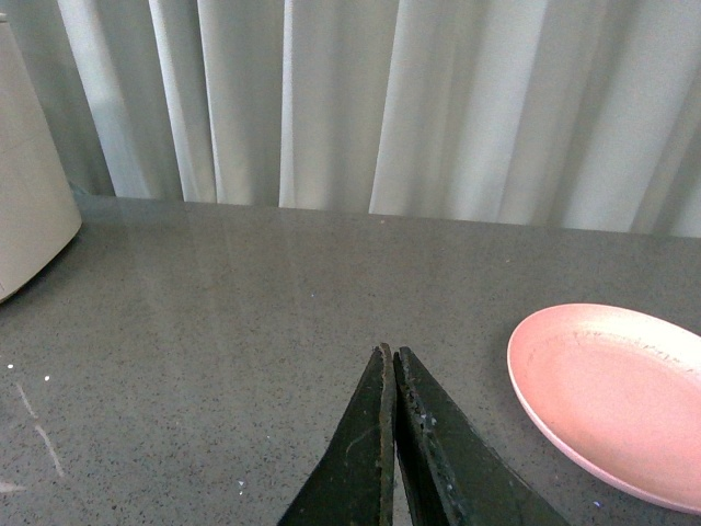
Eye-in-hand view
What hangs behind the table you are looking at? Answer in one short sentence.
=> A pale curtain hangs behind the table.
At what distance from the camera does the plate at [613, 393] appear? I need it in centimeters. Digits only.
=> 39.9
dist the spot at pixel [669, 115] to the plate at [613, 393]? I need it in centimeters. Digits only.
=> 41.6
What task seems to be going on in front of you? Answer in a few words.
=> Unclear; the gripper isn't holding any visible object
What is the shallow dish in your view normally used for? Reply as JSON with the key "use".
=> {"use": "holding or serving food"}
